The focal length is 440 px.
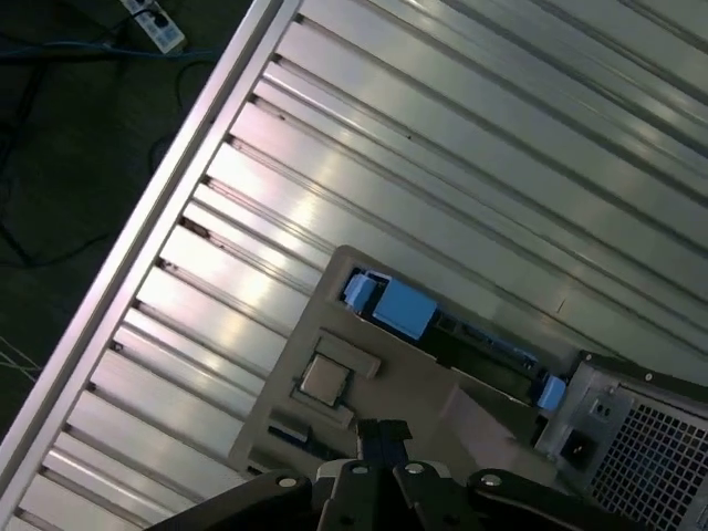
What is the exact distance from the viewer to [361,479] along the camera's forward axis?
108 mm

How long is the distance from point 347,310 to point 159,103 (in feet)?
3.556

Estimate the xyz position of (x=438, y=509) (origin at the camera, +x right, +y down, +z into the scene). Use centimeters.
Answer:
(1.9, 5.2, 9.6)

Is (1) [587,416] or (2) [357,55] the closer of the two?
(1) [587,416]

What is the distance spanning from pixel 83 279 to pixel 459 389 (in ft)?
3.782

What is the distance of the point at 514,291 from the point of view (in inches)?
14.90

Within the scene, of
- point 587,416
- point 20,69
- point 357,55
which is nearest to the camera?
point 587,416

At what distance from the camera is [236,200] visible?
0.375m

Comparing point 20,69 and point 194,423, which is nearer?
point 194,423

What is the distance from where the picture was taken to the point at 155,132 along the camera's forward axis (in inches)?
46.54

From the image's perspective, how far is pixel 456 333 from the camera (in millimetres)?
220

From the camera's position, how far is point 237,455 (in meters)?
0.358

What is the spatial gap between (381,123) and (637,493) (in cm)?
32.7

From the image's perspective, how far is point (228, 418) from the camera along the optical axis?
37.1cm

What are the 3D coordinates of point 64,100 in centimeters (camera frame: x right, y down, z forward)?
(-77.5, -46.1, 117.2)

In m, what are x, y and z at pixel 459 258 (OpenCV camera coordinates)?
(0.093, -0.011, 0.377)

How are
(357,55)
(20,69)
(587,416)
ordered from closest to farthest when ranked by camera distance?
1. (587,416)
2. (357,55)
3. (20,69)

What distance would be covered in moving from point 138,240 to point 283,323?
0.141m

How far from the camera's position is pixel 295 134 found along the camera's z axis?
0.374 metres

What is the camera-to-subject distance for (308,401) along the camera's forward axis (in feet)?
1.165

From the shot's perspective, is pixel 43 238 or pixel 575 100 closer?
pixel 575 100

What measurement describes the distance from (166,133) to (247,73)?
0.934 metres

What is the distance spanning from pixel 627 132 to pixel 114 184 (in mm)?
1194
